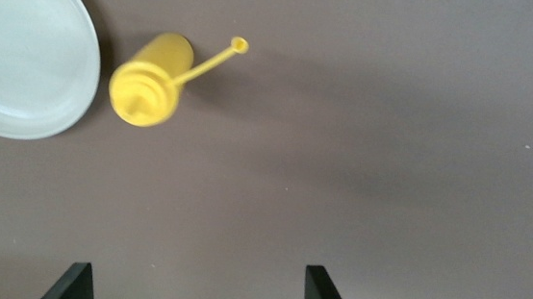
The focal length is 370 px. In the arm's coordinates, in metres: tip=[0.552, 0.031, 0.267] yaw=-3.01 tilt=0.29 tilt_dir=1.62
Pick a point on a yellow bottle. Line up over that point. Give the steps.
Yellow bottle: pixel (147, 88)
Going straight down, the gripper lands at: (220, 96)
Error right in the picture ~ -0.044 m
Error up in the picture ~ 0.052 m
Picture right, in the arm's axes = (cos(yaw), sin(yaw)) = (cos(-3.01), sin(-3.01)) = (-0.991, -0.131)
Picture up, in the arm's axes = (-sin(yaw), cos(yaw)) = (0.131, -0.991)
Move = error right * picture right + error up * picture up = -0.044 * (-0.991, -0.131) + 0.052 * (0.131, -0.991) = (0.050, -0.046) m
Target = tip + move = (0.552, 0.031) + (0.050, -0.046) = (0.602, -0.015) m
Length of the move = sqrt(0.050**2 + (-0.046)**2) = 0.068 m
Lined up to begin with (within 0.02 m)? 0.068 >= 0.02, so no
